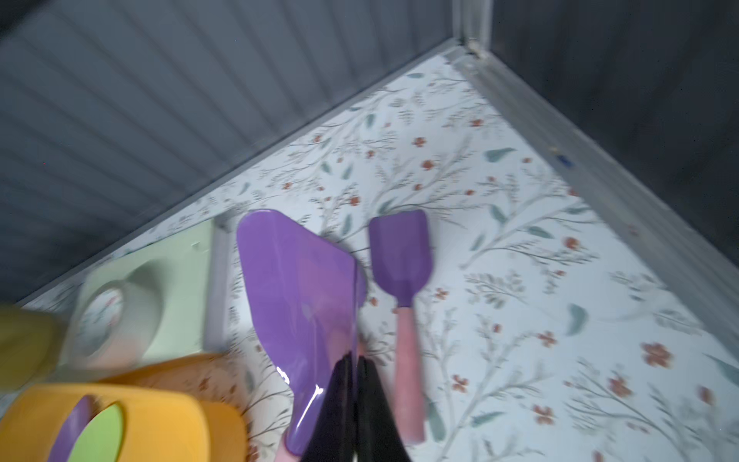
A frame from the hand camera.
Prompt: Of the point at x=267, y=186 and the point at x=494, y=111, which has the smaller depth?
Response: point at x=494, y=111

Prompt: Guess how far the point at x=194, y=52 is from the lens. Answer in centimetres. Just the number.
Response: 36.8

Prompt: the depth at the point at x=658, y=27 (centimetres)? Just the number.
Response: 21.8

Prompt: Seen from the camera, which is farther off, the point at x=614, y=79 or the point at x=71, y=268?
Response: point at x=71, y=268

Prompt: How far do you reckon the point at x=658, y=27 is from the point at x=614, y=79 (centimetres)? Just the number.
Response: 5.5

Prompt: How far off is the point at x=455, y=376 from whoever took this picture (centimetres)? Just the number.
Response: 23.8

